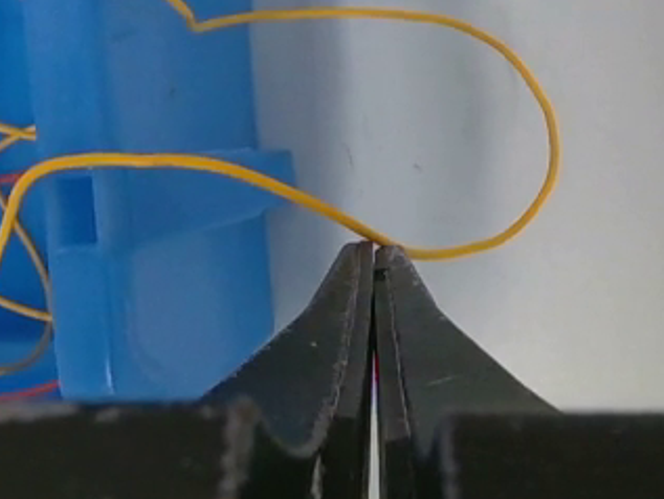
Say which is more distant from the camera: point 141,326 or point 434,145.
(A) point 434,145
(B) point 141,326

(A) point 434,145

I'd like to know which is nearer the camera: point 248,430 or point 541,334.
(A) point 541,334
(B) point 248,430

(B) point 248,430

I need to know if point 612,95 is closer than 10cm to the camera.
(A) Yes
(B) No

(B) No

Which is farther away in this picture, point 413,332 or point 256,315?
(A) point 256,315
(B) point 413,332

(A) point 256,315

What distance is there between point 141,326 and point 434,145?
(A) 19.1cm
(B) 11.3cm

(B) 11.3cm

